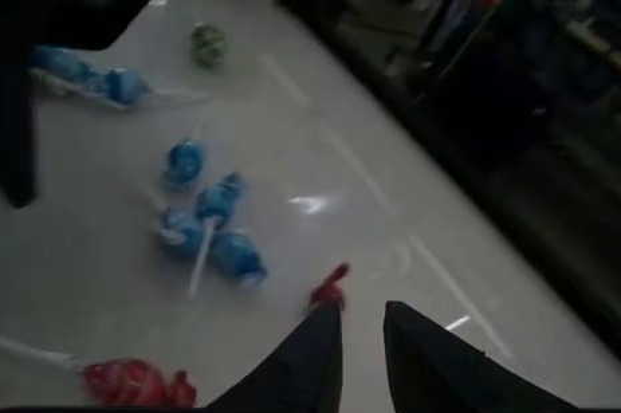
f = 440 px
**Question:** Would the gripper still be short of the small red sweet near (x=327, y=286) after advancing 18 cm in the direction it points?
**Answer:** No.

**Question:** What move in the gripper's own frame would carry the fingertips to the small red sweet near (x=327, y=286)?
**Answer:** 0.9 cm left, 4.5 cm down, 10.9 cm forward.

